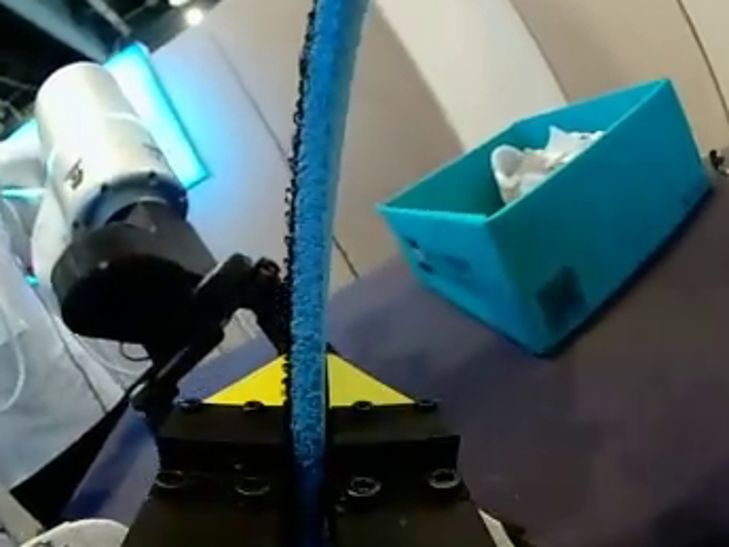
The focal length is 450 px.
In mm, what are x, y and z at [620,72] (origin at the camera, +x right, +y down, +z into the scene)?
(1285, -896, 1754)

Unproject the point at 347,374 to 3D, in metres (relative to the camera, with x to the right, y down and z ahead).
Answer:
(-0.004, 0.025, 0.108)

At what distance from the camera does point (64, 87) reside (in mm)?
295

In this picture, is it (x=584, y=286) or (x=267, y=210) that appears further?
(x=267, y=210)

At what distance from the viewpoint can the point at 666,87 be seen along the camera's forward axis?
0.369 m

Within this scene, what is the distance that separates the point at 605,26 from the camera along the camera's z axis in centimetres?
166.6

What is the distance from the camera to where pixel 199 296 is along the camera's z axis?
24.2 centimetres

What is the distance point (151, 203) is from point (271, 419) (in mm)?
228

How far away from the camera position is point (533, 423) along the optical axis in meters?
0.314

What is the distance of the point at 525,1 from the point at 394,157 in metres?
1.062

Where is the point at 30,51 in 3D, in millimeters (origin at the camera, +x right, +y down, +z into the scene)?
(-4558, -2875, 4255)

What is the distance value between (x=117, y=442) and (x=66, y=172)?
0.617 meters

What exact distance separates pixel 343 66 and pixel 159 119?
1741 mm

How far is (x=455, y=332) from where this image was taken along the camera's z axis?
1.690 feet

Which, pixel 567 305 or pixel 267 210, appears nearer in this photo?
pixel 567 305

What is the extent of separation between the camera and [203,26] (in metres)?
1.692

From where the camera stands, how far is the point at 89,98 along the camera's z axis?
0.957 ft

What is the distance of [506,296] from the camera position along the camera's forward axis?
1.273 ft

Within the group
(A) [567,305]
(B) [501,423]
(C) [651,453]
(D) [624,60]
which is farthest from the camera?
(D) [624,60]

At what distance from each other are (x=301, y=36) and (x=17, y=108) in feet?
19.472

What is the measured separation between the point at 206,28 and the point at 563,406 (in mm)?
2028

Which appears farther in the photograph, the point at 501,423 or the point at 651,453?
the point at 501,423

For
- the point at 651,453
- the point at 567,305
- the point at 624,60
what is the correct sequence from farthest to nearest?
1. the point at 624,60
2. the point at 567,305
3. the point at 651,453
